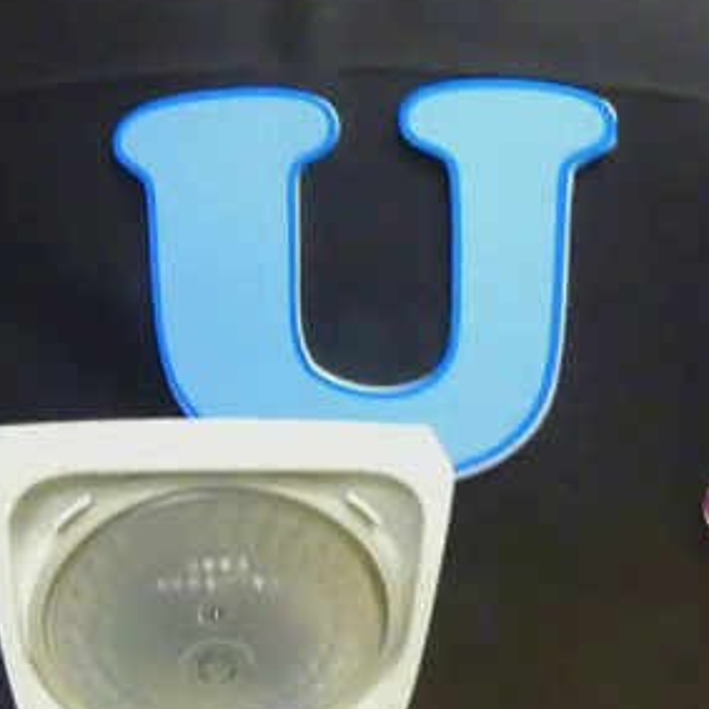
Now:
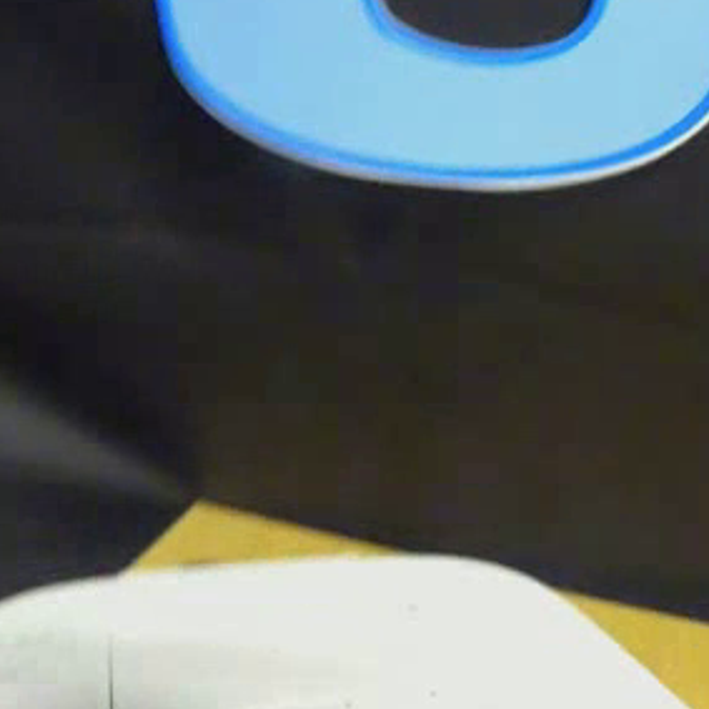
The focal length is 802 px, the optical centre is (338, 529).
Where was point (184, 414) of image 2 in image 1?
hidden
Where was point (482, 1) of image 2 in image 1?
[375, 346]
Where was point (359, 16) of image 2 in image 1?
[294, 365]
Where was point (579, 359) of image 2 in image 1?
[469, 597]
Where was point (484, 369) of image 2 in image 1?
hidden
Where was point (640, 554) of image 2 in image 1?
out of view
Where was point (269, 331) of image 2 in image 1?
hidden
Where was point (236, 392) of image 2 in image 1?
hidden
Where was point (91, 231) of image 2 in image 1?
hidden
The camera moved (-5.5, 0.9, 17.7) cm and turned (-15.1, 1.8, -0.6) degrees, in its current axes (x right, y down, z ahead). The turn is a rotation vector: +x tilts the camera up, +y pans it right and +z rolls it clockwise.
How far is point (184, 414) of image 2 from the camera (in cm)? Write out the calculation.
Same point in image 1: hidden, so can't triangulate
Depth by eye ≈ 56.5 cm
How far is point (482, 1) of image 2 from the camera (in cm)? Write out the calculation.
Same point in image 1: (375, 346)
Lens distortion: too large to triangulate
Depth by eye ≈ 29.5 cm
